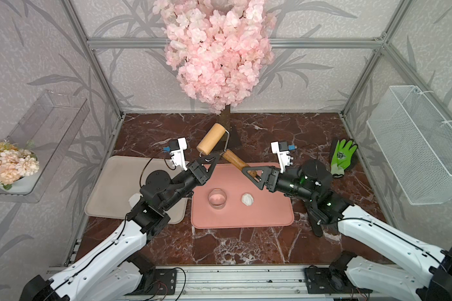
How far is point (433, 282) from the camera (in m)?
0.400
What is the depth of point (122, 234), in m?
0.519
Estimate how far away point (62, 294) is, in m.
0.409
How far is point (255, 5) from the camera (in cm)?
55.1
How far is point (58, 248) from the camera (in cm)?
82.5
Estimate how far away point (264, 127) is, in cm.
116.3
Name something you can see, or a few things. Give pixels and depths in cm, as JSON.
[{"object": "white dough ball", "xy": [247, 199], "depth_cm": 89.9}, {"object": "aluminium base rail", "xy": [203, 295], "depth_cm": 73.7}, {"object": "round metal cutter ring", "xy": [217, 197], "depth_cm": 93.7}, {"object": "white wire mesh basket", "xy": [432, 166], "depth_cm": 62.5}, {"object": "peach artificial flower bouquet", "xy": [3, 164], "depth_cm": 50.5}, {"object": "artificial cherry blossom tree", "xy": [218, 54], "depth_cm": 64.4}]
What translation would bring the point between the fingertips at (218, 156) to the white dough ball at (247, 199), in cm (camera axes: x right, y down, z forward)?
10.5, 18.5, 20.8
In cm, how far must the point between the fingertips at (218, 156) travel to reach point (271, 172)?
15.6
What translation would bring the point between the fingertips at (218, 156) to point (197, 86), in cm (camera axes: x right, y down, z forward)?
-6.4, -20.3, 0.9
